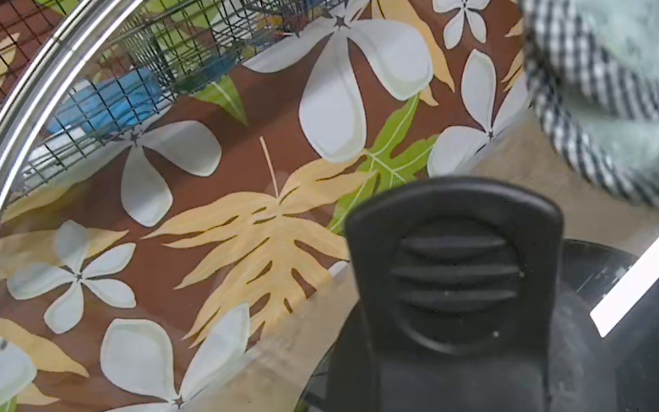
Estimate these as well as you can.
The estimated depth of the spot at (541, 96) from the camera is 4.5 inches.
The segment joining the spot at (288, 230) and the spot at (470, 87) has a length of 11.8 inches.
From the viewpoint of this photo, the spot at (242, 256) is 25.5 inches away.
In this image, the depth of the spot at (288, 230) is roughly 26.2 inches.
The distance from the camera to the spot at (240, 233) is 25.1 inches.
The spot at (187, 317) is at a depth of 24.9 inches.
